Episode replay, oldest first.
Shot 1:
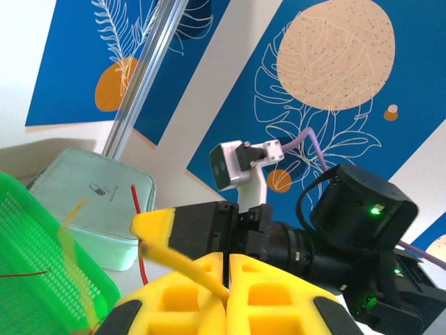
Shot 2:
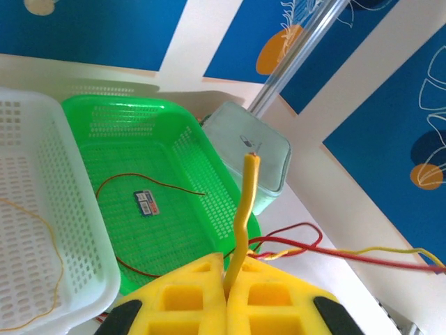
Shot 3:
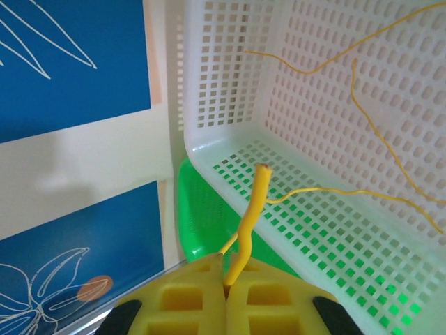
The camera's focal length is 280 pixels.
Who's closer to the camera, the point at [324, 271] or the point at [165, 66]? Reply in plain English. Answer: The point at [324, 271] is nearer.
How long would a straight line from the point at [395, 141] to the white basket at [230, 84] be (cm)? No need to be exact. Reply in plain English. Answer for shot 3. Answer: Just about 19 centimeters.
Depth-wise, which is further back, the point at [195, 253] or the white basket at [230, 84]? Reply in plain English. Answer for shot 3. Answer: The point at [195, 253] is the farther one.
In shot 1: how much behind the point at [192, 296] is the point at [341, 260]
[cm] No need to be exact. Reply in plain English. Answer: by 17 centimeters
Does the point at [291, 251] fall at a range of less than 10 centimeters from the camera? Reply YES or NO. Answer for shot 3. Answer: NO.
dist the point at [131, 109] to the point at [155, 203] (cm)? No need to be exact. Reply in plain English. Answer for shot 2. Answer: Somewhere around 19 centimeters.
